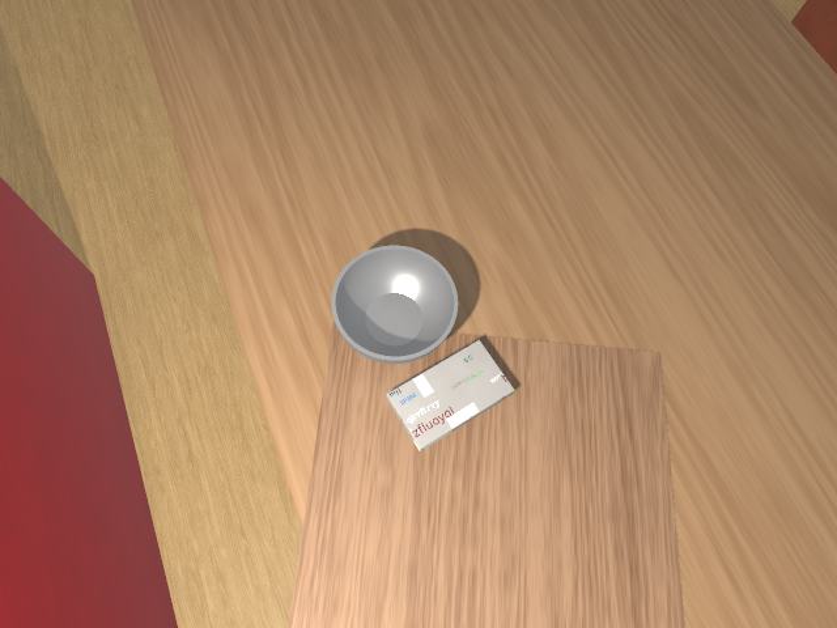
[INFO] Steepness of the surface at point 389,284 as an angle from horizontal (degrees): 39
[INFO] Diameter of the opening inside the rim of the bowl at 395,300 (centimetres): 10
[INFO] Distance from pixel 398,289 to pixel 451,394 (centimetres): 11
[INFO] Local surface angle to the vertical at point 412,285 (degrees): 49
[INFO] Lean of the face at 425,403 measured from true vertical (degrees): 90
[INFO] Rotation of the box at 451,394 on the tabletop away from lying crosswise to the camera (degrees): 32
